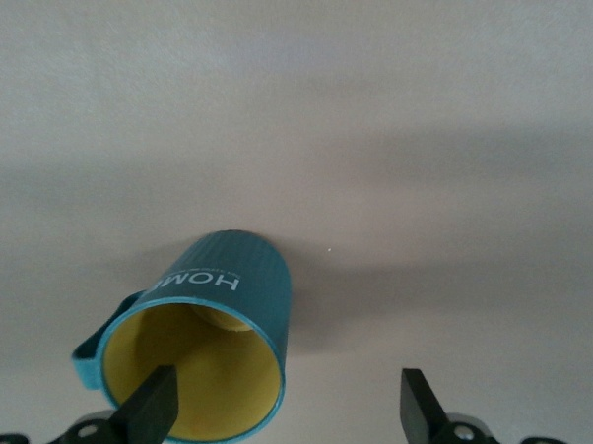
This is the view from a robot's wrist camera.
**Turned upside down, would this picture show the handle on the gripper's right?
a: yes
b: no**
a

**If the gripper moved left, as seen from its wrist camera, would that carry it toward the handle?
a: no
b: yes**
b

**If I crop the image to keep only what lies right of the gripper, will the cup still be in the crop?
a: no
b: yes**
a

